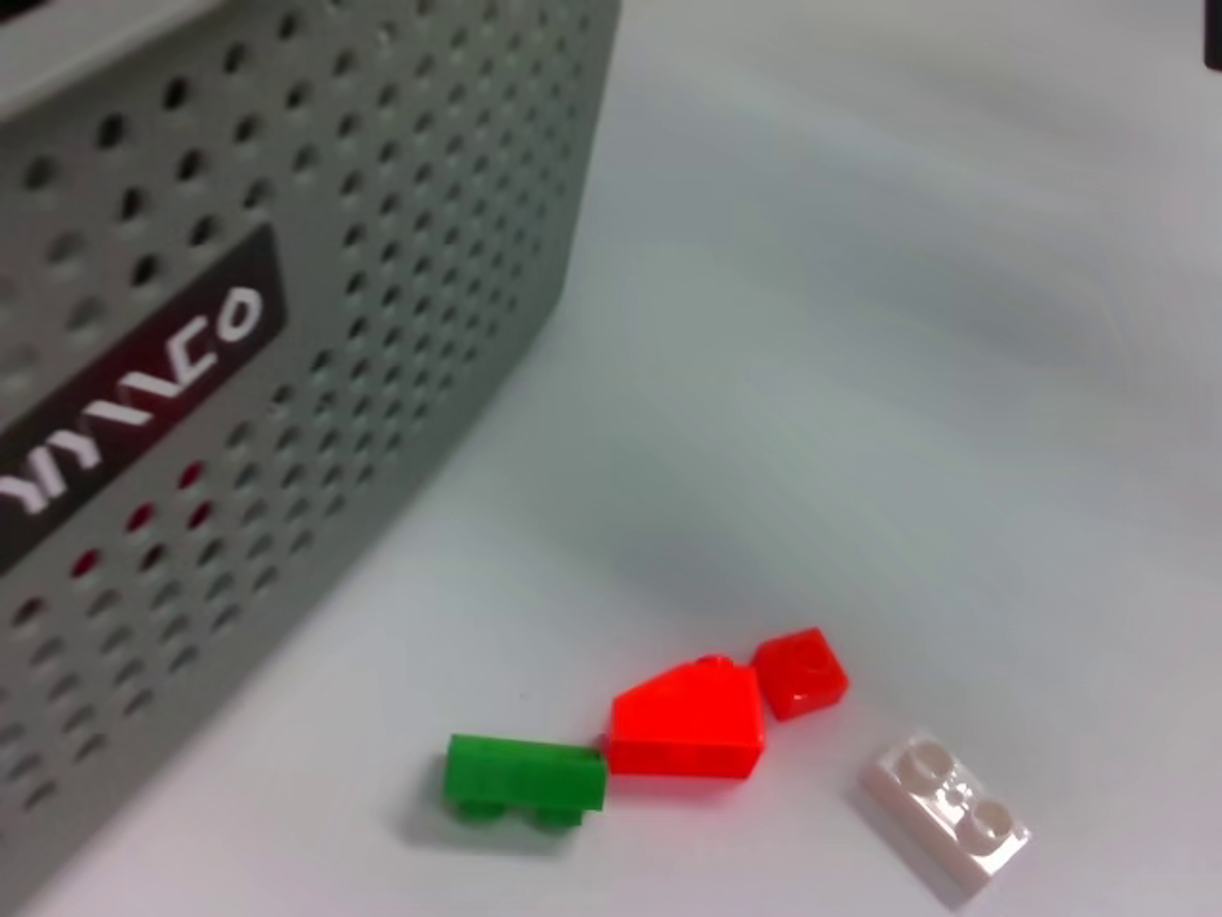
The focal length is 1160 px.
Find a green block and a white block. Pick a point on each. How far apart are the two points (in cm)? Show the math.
Green block: pixel (526, 776), depth ≈ 22.6 cm
White block: pixel (946, 816), depth ≈ 23.8 cm
Gap in the image plane ≈ 8.5 cm
Depth gap = 23.8 − 22.6 = 1.2 cm
Distance = √(gap in the image plane² + depth gap²) = √(8.5² + 1.2²) = 8.6 cm
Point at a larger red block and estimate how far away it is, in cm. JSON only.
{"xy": [688, 723], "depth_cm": 23.7}
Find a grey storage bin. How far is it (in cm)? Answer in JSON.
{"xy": [289, 251], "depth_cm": 17.5}
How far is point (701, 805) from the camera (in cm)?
24.1
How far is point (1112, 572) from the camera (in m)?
0.29
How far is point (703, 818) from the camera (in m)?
0.24
